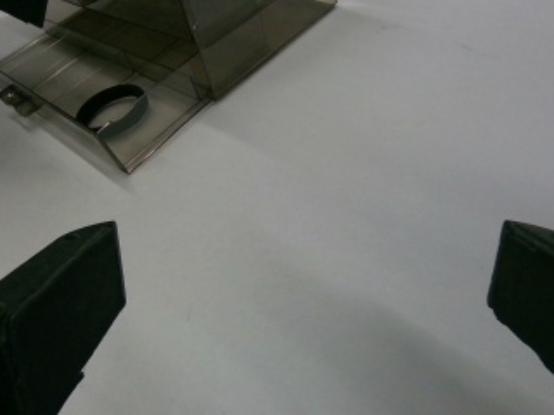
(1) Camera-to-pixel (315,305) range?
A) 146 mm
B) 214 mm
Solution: A
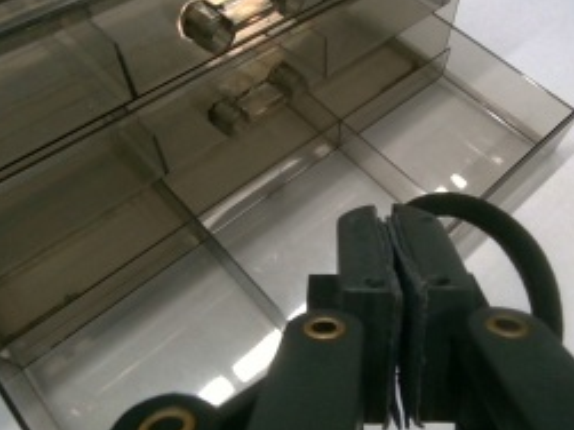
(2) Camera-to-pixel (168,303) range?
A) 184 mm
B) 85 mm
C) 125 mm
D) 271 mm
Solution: A
